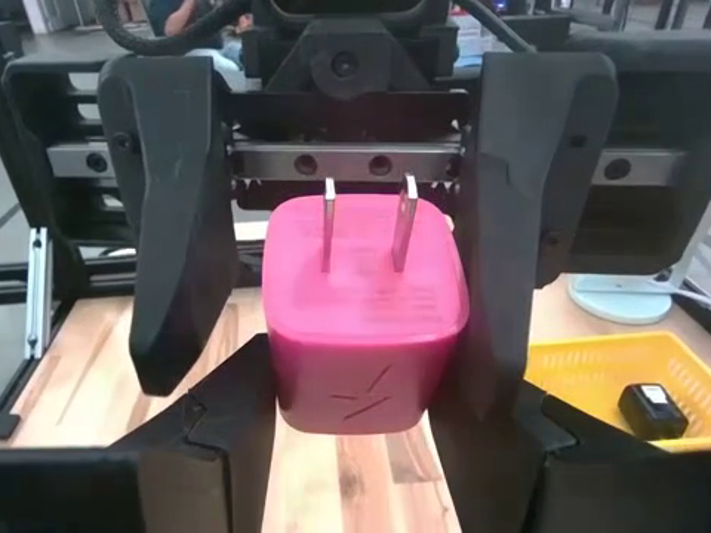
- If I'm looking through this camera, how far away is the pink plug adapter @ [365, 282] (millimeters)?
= 79
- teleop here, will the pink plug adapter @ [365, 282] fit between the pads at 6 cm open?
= Yes
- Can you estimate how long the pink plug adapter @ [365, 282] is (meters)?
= 0.047
